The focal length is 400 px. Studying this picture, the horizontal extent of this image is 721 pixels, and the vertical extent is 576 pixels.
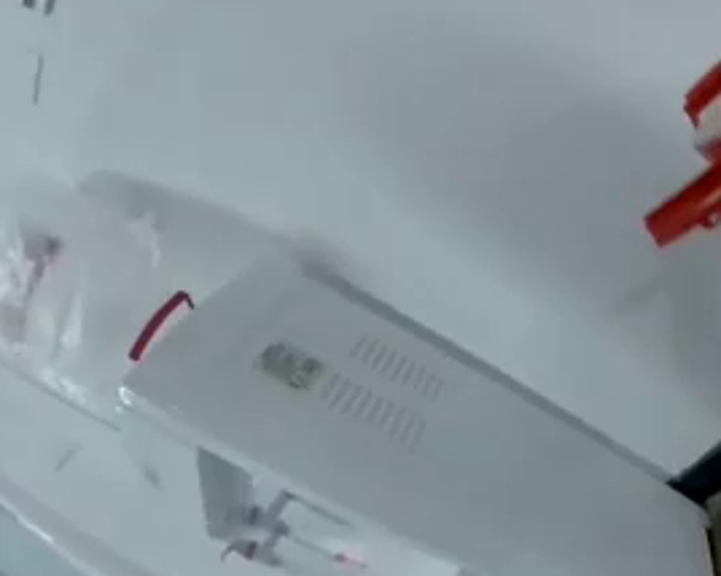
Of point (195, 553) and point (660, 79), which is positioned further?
point (195, 553)

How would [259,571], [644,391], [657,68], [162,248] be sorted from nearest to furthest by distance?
1. [657,68]
2. [644,391]
3. [162,248]
4. [259,571]

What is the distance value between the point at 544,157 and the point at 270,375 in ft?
1.262

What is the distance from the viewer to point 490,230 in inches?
19.90

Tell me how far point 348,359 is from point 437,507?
20.7 centimetres

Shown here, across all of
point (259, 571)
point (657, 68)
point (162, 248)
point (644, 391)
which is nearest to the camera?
point (657, 68)

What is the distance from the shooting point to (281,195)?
0.607 m

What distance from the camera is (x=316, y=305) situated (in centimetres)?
56.2

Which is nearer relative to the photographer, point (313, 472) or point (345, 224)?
point (313, 472)

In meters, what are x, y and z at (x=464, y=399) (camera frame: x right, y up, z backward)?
(0.129, -0.140, -0.504)

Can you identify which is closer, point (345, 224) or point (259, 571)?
point (345, 224)

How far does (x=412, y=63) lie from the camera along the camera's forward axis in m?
0.475

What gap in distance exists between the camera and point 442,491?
15.25 inches

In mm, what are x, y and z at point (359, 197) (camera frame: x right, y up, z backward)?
(-4, 115, -563)

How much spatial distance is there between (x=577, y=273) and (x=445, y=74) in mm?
281

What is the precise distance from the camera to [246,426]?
0.395m

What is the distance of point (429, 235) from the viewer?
0.544 meters

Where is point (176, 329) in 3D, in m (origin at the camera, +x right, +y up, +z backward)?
(-0.201, -0.036, -0.464)

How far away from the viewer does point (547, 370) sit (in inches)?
21.13

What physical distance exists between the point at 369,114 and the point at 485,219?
18.7 centimetres

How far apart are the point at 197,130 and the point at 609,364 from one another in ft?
2.185

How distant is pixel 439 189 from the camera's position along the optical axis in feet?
1.693

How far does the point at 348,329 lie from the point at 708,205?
0.436m
